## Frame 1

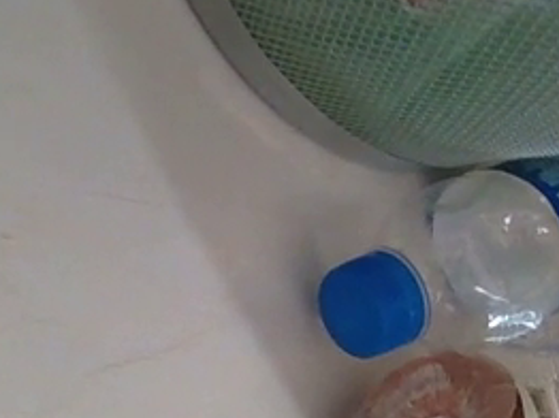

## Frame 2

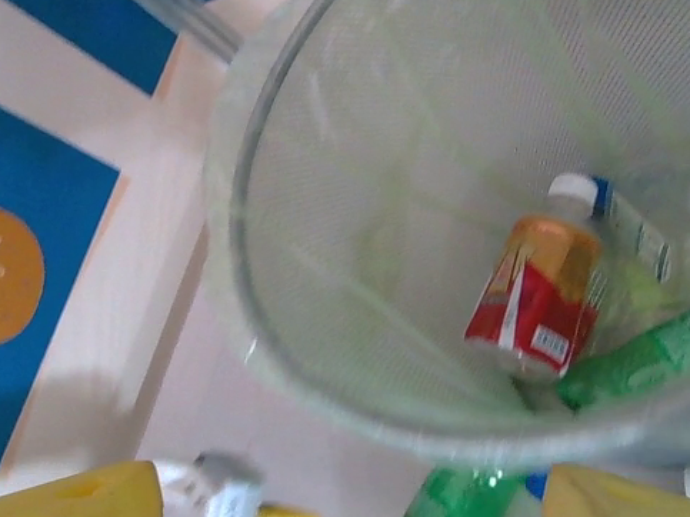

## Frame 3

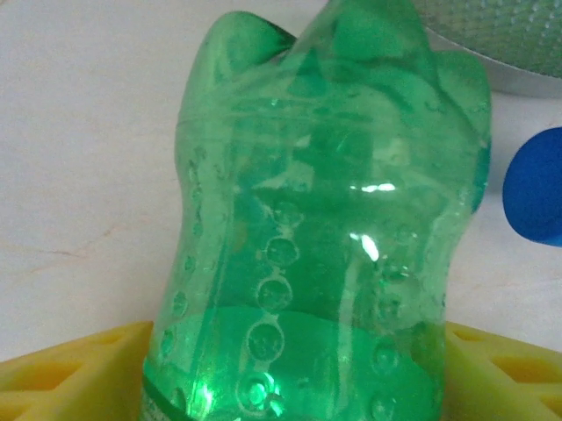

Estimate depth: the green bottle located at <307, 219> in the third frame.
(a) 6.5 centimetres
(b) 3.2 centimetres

a

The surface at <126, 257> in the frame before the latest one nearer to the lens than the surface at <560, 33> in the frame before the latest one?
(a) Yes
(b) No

b

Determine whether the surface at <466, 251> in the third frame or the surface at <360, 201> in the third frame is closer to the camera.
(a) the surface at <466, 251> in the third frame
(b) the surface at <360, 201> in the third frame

b

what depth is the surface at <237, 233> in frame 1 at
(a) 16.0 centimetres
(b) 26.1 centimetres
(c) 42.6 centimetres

b

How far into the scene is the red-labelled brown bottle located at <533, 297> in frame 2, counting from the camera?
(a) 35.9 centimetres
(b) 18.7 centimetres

a

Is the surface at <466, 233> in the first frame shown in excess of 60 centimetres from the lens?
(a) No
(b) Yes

a

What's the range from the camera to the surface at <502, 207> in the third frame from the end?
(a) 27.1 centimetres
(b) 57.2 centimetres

a

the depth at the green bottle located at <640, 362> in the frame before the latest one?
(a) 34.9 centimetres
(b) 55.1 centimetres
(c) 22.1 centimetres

a

